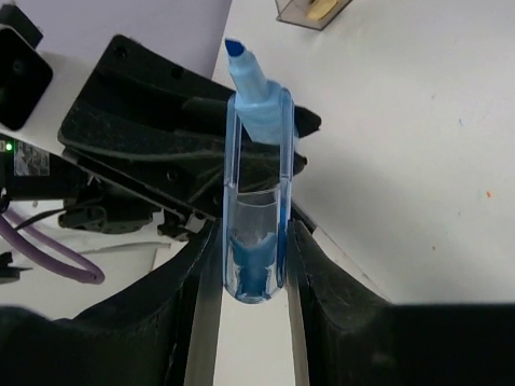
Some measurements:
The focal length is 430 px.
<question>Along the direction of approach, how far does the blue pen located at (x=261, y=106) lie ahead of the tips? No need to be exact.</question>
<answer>4 centimeters</answer>
